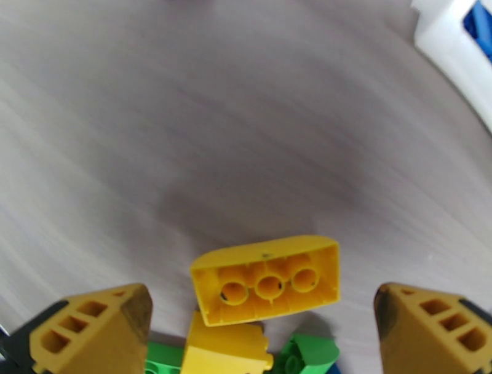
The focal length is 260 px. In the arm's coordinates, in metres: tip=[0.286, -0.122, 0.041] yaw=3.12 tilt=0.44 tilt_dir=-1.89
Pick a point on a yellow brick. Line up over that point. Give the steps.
Yellow brick: pixel (267, 285)
Where the gripper would land: (258, 288)
Error right in the image ≈ 0.005 m
Error up in the image ≈ -0.001 m
Image right, in the arm's axes = (cos(yaw), sin(yaw)) = (cos(3.12), sin(3.12)) = (-1.000, 0.022)
Image up, in the arm's axes = (-sin(yaw), cos(yaw)) = (-0.022, -1.000)
Move = error right × image right + error up × image up = 0.005 × (-1.000, 0.022) + (-0.001) × (-0.022, -1.000) = (-0.005, 0.001) m
Goal = tip + move = (0.286, -0.122) + (-0.005, 0.001) = (0.281, -0.121) m
Length of the move = √((-0.005)² + 0.001²) = 0.005 m
Lined up before moving (within 0.02 m)? 0.005 < 0.02, so yes
